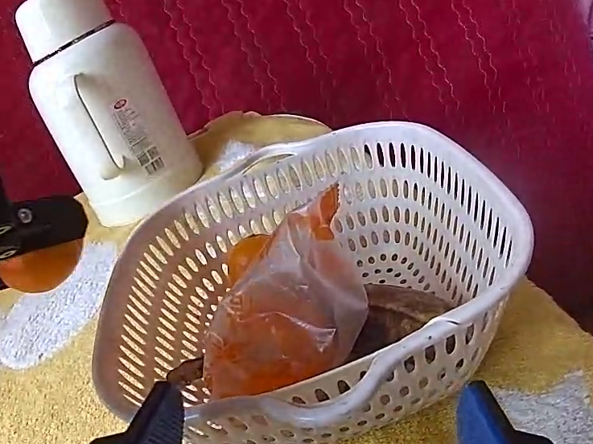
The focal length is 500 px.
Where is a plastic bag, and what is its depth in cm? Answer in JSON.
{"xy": [291, 315], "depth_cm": 16.8}
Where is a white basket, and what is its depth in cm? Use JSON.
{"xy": [426, 218], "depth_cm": 25.1}
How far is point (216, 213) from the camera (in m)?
0.27
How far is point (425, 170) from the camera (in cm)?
24.4
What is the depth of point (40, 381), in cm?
29.8
